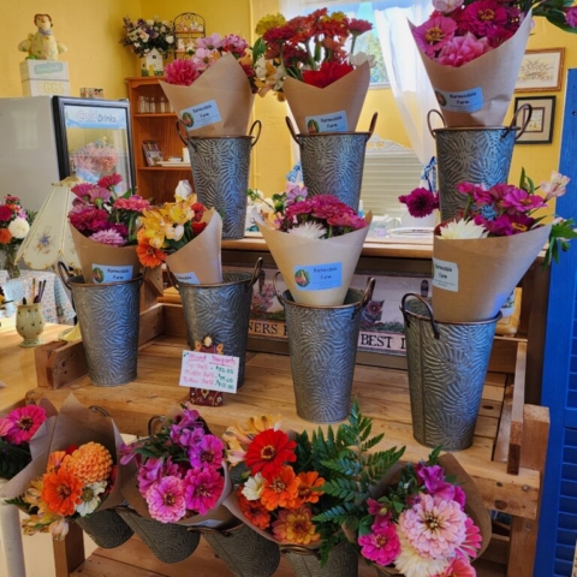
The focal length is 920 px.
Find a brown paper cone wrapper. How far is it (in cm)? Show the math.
Location: (482, 77)
Edge pixels: (441, 111), (530, 30)
Span in the image = √((530 − 441)² + (111 − 30)²) = 120 px
Physical span ≈ 23.3 cm
Distance from the camera = focal length × physical span ÷ span in the image = 920 × 23.3 ÷ 120 = 178.6 cm
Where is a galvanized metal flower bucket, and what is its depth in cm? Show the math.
Location: (445, 374)
Edge pixels: (422, 297), (451, 450)
Span in the image = √((451 − 422)² + (450 − 297)²) = 156 px
Physical span ≈ 29.2 cm
Distance from the camera = focal length × physical span ÷ span in the image = 920 × 29.2 ÷ 156 = 172.2 cm
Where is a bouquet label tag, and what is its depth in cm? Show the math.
Location: (209, 372)
Edge pixels: (180, 368), (237, 375)
Span in the image = √((237 − 180)² + (375 − 368)²) = 57 px
Physical span ≈ 12.0 cm
Distance from the camera = focal length × physical span ÷ span in the image = 920 × 12.0 ÷ 57 = 193.7 cm
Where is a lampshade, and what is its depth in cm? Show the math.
Location: (52, 231)
Edge pixels: (41, 268), (67, 177)
Span in the image = √((67 − 41)² + (268 − 177)²) = 95 px
Physical span ≈ 27.8 cm
Distance from the camera = focal length × physical span ÷ span in the image = 920 × 27.8 ÷ 95 = 269.2 cm
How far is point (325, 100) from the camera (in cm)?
193.8
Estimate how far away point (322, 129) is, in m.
1.98
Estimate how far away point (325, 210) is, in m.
1.77
